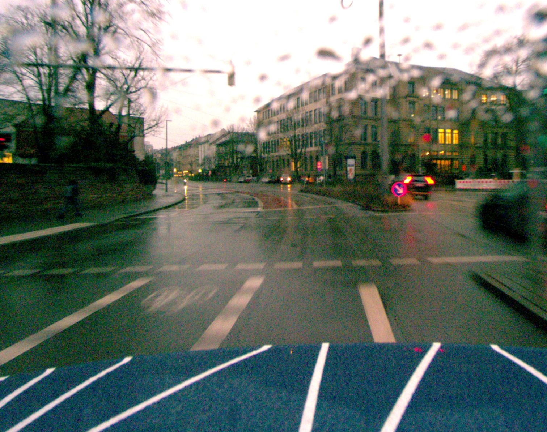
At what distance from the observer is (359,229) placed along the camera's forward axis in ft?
33.1

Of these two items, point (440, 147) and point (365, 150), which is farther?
point (440, 147)

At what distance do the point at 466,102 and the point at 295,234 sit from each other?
63.6 metres

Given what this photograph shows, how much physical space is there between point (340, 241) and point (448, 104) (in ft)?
202

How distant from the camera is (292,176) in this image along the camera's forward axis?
61966mm

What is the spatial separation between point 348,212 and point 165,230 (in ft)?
24.1

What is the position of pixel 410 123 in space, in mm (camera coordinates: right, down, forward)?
(24644, -16402, 54328)

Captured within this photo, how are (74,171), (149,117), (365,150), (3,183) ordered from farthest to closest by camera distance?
(365,150)
(149,117)
(74,171)
(3,183)

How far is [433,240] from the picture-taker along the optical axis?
7821 mm

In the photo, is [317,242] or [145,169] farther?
[145,169]

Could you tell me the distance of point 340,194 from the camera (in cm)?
2150

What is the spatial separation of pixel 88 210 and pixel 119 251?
12.5m

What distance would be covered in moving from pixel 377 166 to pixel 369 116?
8785 millimetres

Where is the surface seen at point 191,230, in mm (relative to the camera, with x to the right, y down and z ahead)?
(-2601, 444, 11786)

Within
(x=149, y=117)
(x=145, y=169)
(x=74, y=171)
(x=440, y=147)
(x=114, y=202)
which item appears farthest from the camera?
(x=440, y=147)

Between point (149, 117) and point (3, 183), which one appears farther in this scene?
point (149, 117)

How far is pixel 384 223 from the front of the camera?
36.1 feet

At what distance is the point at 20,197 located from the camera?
54.5ft

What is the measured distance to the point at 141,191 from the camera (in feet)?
87.5

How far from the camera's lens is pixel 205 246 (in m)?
9.01

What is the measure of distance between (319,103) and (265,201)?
44.2 meters

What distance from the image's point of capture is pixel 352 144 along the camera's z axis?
157 feet

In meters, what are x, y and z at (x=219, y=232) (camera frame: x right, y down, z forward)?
(-1.60, 0.50, 11.12)
